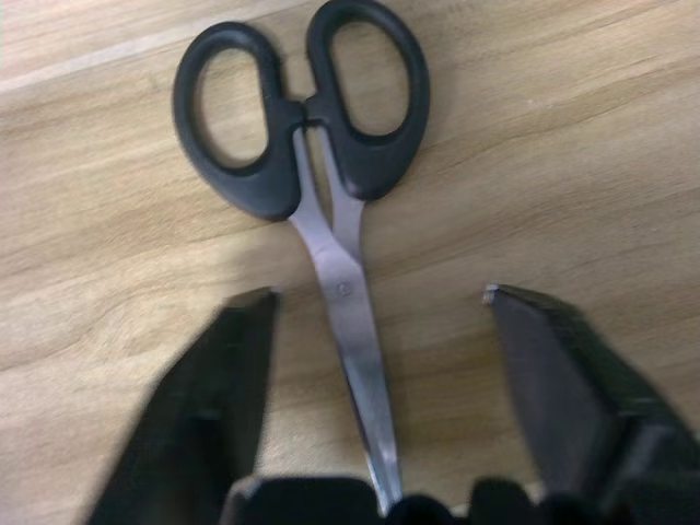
The range from the camera to the black-handled scissors seen at (318,164) is 0.117 m.
distance from the black-handled scissors seen at (318,164) to the spot at pixel (696,124) is roughly 0.102 m
The spot at pixel (457,271) has a depth from the camera of 0.113 m.
A string stretched from the spot at pixel (457,271) to the spot at pixel (412,61) would measure 0.057 m.
